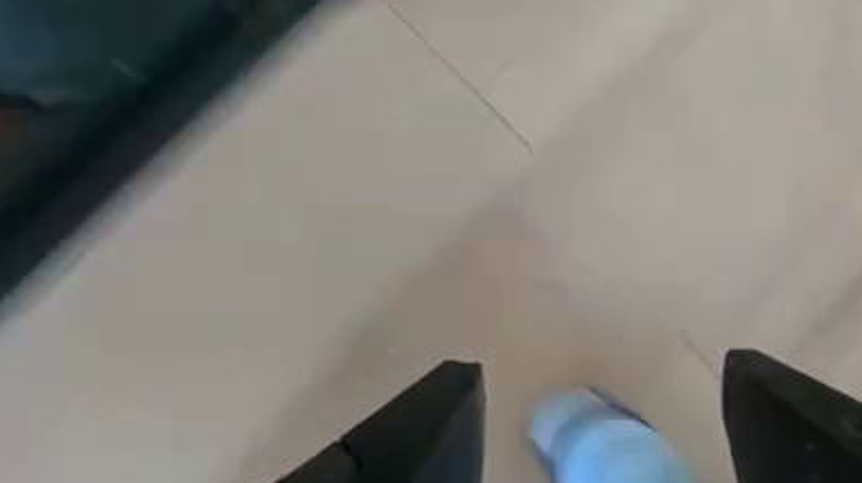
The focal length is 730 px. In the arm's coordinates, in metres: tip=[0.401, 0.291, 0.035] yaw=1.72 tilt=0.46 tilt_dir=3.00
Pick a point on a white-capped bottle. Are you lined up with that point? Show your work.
White-capped bottle: pixel (612, 470)
Going straight down, the gripper lands at: (569, 361)
Offset right in the image ≈ 0.001 m
Offset up in the image ≈ -0.013 m
Image right, in the arm's axes = (cos(yaw), sin(yaw)) = (cos(1.72), sin(1.72)) = (-0.149, 0.989)
Image up, in the arm's axes = (-sin(yaw), cos(yaw)) = (-0.989, -0.149)
Move = offset right × image right + offset up × image up = 0.001 × (-0.149, 0.989) + (-0.013) × (-0.989, -0.149) = (0.013, 0.003) m
Target = tip + move = (0.401, 0.291) + (0.013, 0.003) = (0.414, 0.294) m
Distance to move = √(0.013² + 0.003²) = 0.013 m
Lined up (within 0.02 m)? 0.013 < 0.02, so yes
